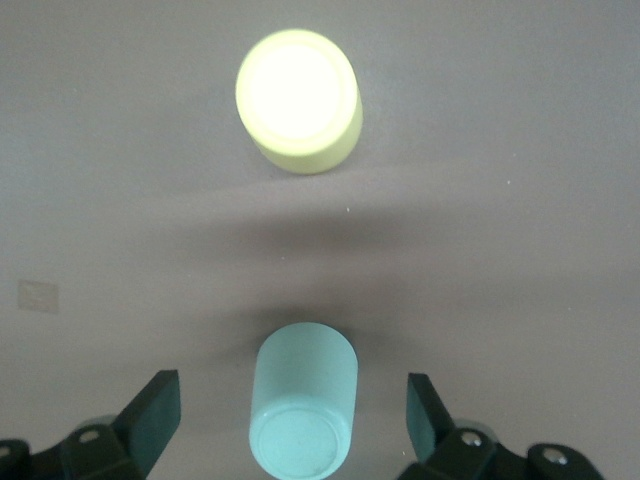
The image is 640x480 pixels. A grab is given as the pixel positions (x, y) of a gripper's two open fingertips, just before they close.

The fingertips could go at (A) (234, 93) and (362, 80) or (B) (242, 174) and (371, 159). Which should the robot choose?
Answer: A

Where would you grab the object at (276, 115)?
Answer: [[234, 137], [369, 75]]

